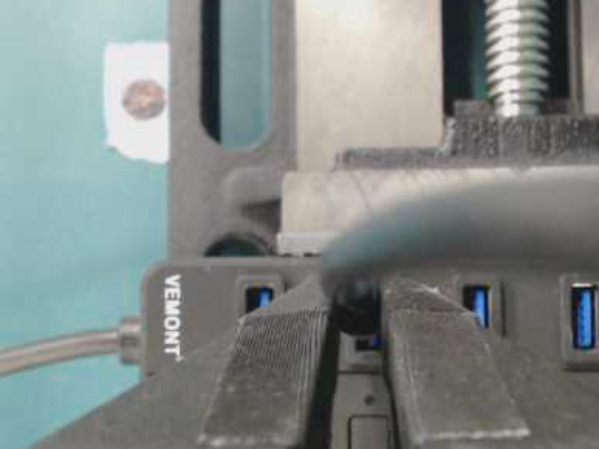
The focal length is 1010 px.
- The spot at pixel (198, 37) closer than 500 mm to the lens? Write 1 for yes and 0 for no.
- 1
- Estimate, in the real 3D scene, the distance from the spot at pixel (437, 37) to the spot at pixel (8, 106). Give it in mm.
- 112 mm
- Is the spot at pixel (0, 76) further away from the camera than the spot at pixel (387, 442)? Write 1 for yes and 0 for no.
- 1
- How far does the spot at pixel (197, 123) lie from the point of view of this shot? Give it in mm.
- 249 mm
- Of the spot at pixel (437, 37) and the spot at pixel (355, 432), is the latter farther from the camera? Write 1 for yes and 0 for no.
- 0
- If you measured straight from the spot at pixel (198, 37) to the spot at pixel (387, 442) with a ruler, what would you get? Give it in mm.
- 117 mm
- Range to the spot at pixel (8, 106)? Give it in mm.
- 263 mm
